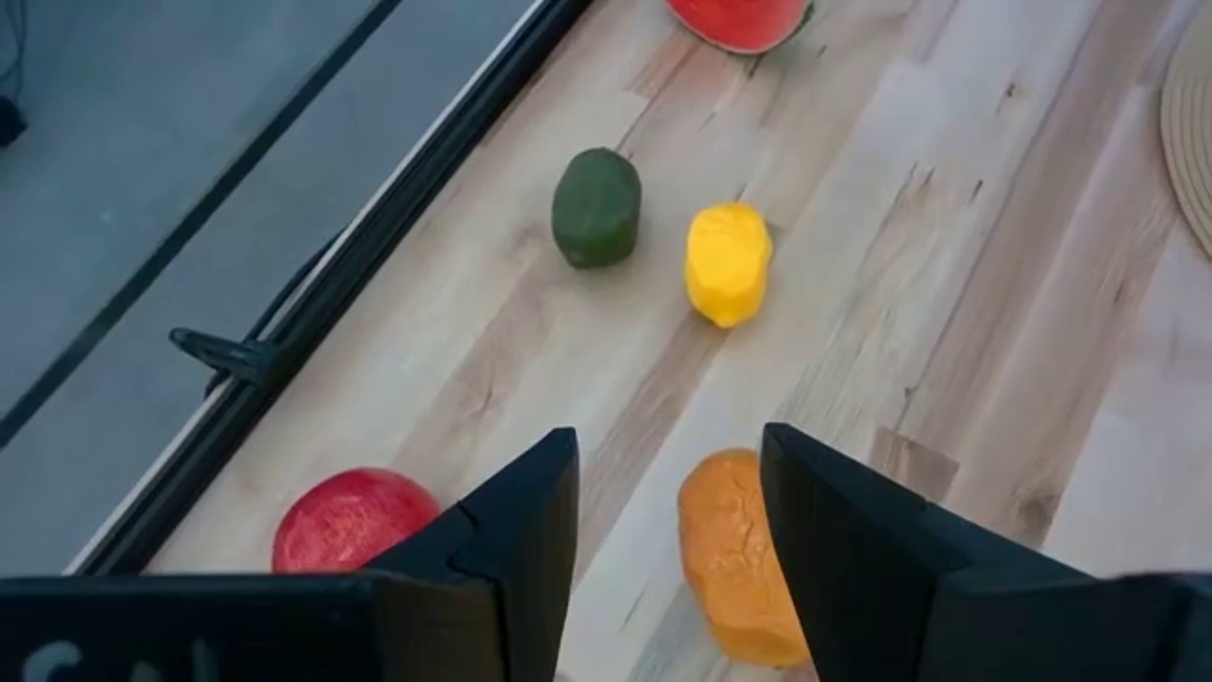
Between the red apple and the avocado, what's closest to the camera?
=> The red apple
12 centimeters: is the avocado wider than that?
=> No
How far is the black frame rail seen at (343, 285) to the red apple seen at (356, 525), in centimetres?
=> ~18.7 centimeters
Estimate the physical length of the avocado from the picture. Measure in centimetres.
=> ~7.0 centimeters
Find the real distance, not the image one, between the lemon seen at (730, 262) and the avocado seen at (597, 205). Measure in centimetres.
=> ~8.3 centimeters
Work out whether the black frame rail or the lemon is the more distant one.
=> The black frame rail
